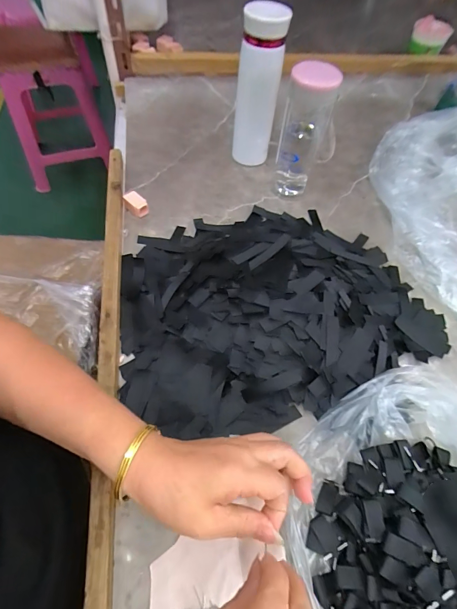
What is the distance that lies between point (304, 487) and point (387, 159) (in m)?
0.571

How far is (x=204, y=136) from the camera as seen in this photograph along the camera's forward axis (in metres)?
0.674

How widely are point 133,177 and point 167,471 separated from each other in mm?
502

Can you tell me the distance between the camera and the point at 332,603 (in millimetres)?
295

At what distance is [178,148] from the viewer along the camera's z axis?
25.00 inches

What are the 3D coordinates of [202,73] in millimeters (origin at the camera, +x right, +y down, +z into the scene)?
(-58, -512, 751)

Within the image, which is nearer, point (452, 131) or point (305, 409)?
point (305, 409)

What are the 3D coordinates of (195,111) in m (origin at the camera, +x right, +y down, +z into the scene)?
(-0.068, -0.403, 0.707)

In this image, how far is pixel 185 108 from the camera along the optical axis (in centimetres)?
70.0

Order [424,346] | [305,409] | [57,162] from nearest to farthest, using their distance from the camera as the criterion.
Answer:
[305,409] → [424,346] → [57,162]

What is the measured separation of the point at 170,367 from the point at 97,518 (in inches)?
6.24

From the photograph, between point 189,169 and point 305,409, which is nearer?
point 305,409

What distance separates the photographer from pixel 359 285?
46.6 centimetres

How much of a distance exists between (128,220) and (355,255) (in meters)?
0.359

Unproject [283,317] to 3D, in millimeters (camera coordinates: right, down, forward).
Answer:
(61, 15, 374)

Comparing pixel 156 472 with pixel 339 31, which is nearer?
pixel 156 472

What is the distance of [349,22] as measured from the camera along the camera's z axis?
3.420 ft

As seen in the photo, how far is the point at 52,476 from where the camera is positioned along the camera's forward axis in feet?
0.985

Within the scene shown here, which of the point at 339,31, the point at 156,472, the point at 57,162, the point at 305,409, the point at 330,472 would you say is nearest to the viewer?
the point at 156,472

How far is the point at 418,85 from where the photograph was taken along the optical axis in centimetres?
77.7

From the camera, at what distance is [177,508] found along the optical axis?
0.229m

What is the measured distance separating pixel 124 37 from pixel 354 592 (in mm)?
993

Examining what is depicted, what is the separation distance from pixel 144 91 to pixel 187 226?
42.2cm
